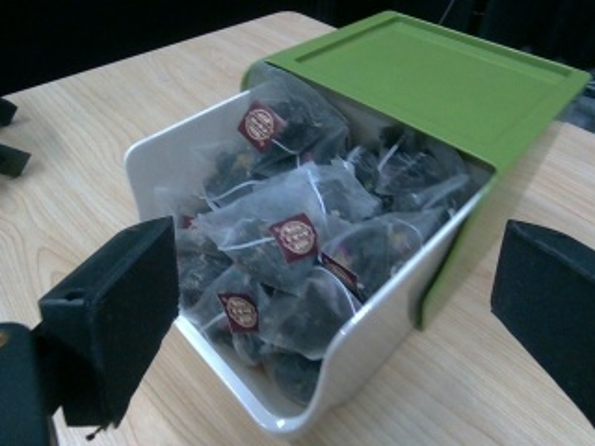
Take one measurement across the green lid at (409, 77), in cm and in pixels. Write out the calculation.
Physical size ≈ 13.6 cm
Opposite edges: (307, 43), (547, 123)
Size in pixels = √((547 − 307)² + (123 − 43)²) = 253 px
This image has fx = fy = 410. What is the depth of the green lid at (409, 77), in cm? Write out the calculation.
Distance from the camera = focal length × physical size ÷ size in pixels = 410 × 13.6 ÷ 253 = 22.0 cm
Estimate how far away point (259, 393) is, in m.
0.171
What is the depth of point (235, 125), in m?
0.225
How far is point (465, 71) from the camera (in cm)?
23.0
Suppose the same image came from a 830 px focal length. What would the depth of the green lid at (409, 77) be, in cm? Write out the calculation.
Distance from the camera = focal length × physical size ÷ size in pixels = 830 × 13.6 ÷ 253 = 44.6 cm
